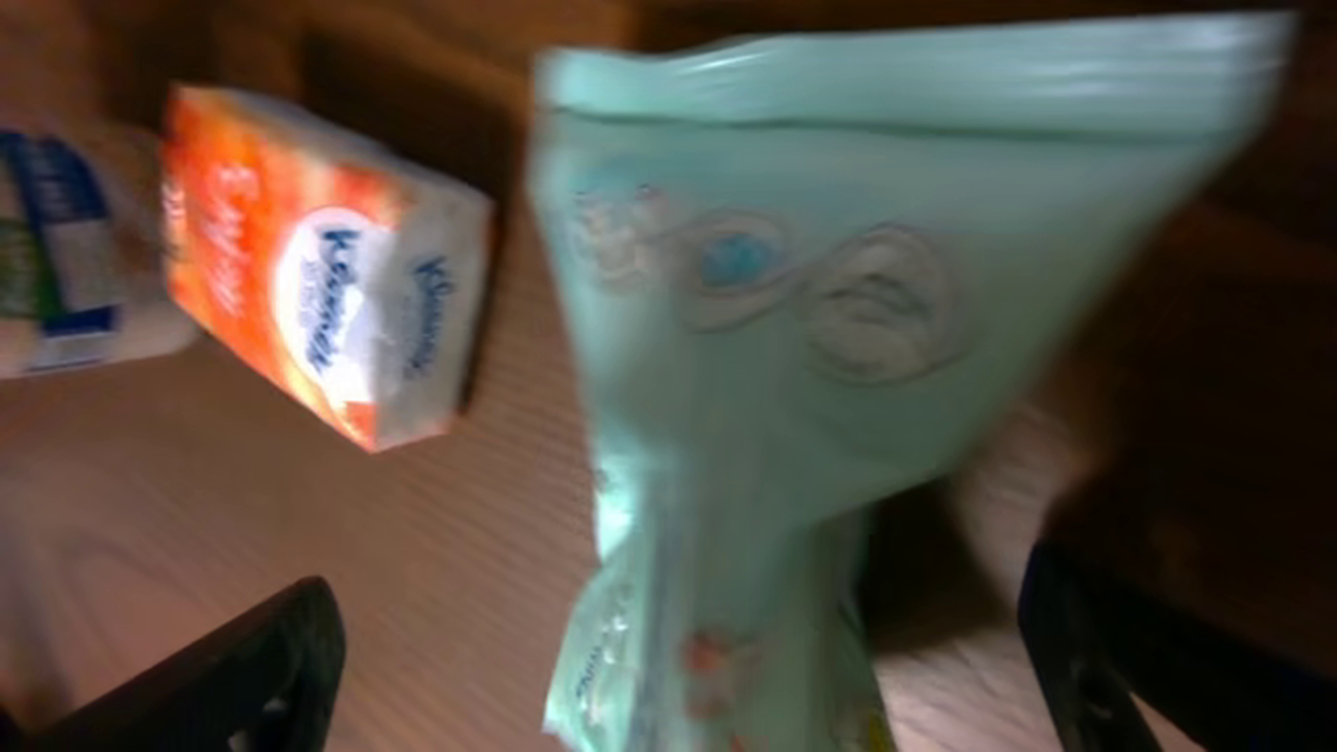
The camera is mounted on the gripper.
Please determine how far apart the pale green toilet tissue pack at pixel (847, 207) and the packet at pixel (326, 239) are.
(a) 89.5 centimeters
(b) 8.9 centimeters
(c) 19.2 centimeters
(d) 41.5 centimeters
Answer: b
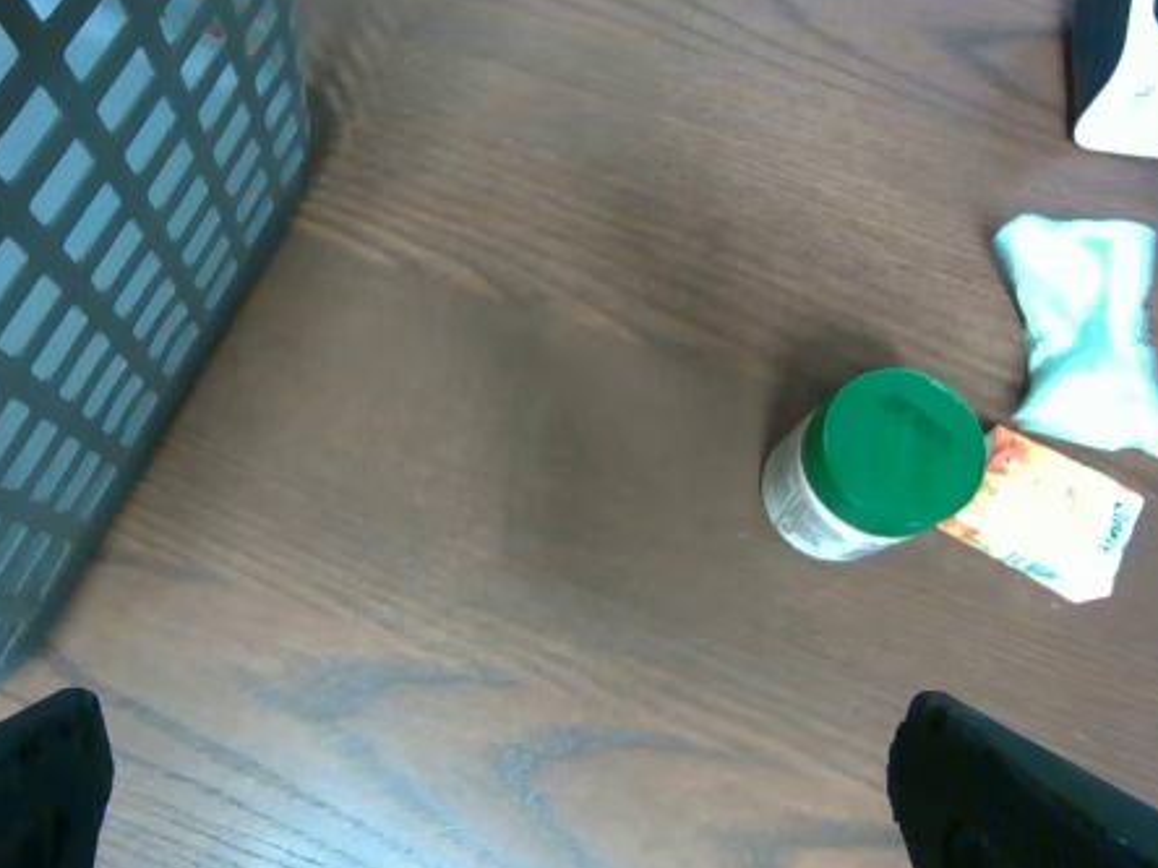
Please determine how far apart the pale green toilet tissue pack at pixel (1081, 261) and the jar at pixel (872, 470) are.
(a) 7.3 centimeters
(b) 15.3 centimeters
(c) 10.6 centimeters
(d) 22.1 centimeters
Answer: d
